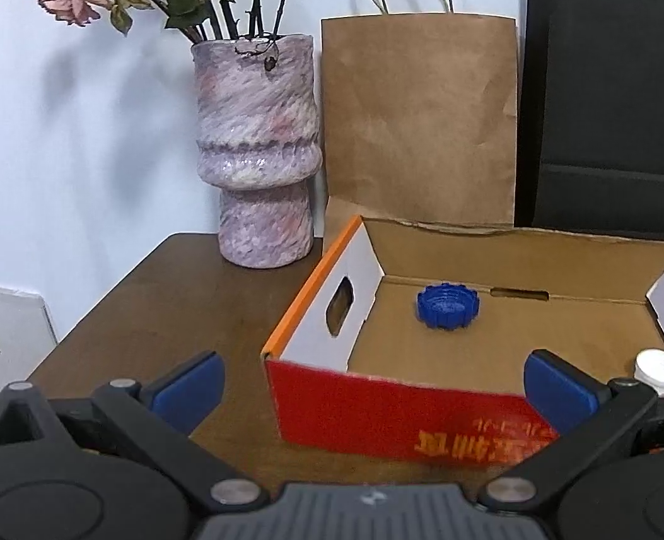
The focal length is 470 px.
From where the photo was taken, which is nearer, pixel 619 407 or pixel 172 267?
pixel 619 407

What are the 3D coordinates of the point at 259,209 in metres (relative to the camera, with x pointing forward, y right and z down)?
(0.483, -0.076, -0.062)

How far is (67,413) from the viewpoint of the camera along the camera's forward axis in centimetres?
8.7

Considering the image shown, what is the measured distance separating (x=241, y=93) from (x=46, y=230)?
510 millimetres

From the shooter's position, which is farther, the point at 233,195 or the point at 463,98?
the point at 233,195

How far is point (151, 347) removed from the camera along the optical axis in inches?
15.30

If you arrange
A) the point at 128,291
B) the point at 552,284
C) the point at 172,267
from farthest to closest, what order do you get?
the point at 172,267 > the point at 128,291 > the point at 552,284

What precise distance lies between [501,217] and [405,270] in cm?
11.9

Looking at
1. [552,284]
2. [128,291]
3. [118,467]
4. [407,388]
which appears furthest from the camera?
[128,291]

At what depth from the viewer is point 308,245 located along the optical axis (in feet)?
1.753

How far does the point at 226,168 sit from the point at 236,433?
257 millimetres

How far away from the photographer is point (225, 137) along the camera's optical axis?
432 mm

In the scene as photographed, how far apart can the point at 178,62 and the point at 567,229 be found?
50.0 cm

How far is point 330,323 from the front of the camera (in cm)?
35.7

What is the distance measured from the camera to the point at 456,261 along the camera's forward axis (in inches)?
17.52

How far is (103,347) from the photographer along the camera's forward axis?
386mm

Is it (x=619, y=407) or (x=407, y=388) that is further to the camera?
(x=407, y=388)

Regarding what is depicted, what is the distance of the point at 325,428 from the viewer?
0.895ft

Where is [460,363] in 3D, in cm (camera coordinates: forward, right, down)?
(35.8, 10.0, 7.5)

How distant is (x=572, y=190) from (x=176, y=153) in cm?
48.8

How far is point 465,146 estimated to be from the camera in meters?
0.452

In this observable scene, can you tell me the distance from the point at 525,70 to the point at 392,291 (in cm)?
27.3

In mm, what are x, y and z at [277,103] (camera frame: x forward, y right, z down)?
(424, -54, -157)
